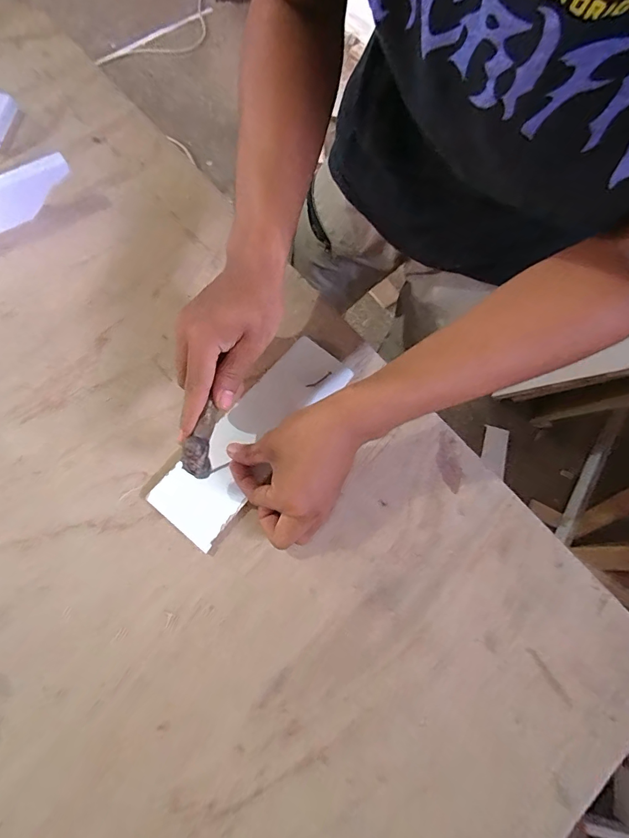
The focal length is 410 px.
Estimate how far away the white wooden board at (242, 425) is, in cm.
42.2
